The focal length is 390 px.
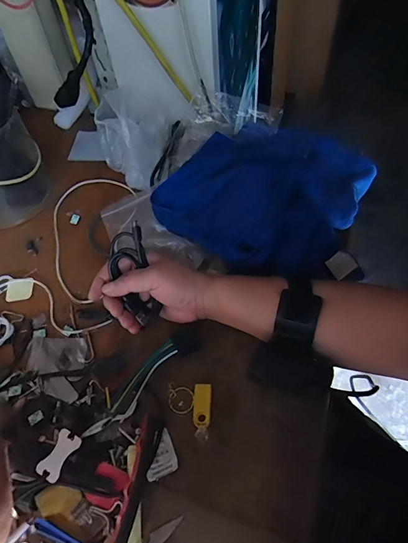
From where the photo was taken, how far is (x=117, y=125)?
0.49m

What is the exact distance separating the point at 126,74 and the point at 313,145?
293mm

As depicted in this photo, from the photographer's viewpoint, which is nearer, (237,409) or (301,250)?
(237,409)

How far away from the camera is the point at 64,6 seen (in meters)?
0.54

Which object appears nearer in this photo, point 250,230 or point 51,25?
point 250,230

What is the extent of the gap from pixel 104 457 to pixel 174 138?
1.297 ft

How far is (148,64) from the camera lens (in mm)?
534

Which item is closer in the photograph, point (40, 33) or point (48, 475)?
point (48, 475)

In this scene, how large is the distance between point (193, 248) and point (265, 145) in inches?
6.93

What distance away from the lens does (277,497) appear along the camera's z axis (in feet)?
1.06

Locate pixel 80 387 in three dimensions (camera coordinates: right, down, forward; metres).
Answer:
(-0.124, 0.117, 0.390)

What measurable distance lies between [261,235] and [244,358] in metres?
0.13

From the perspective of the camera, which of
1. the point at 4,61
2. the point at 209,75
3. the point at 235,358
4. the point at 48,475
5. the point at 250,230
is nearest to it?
the point at 48,475

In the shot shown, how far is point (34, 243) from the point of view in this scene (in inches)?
19.48

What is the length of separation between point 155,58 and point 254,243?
299 mm

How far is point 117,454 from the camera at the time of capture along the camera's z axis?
35.0cm

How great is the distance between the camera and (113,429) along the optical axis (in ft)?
1.18

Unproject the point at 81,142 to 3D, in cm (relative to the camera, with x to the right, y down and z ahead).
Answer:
(-19.1, -20.0, 60.3)

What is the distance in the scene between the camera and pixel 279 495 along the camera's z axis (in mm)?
323

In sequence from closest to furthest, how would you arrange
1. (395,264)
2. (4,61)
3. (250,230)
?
(250,230) → (4,61) → (395,264)

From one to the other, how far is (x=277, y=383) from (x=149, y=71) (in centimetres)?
45.3

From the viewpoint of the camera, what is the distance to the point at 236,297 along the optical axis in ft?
1.22

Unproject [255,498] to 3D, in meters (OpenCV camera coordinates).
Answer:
(0.043, 0.190, 0.324)
